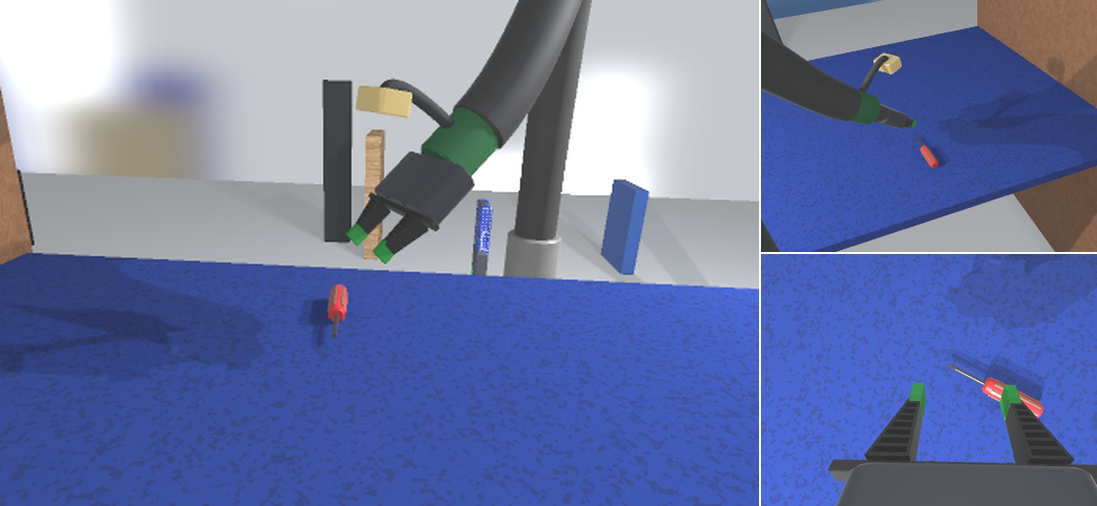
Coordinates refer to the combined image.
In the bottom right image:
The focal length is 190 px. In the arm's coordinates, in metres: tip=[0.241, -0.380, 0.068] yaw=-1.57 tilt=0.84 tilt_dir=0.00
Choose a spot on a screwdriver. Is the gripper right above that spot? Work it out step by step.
Screwdriver: at (997, 389)
Going straight down, the gripper lands at: (957, 398)
Offset right in the picture ≈ 0.044 m
Offset up in the picture ≈ 0.011 m
Picture right, in the arm's axes = (cos(yaw), sin(yaw)) = (cos(-1.57), sin(-1.57)) = (0.001, -1.000)
Picture up, in the arm's axes = (-sin(yaw), cos(yaw)) = (1.000, 0.001)
Move = offset right × picture right + offset up × picture up = 0.044 × (0.001, -1.000) + 0.011 × (1.000, 0.001) = (0.011, -0.044) m
Target = tip + move = (0.241, -0.380) + (0.011, -0.044) = (0.252, -0.424) m
Distance to move = √(0.011² + (-0.044)²) = 0.045 m
Lined up (within 0.02 m)? 0.045 ≥ 0.02, so no
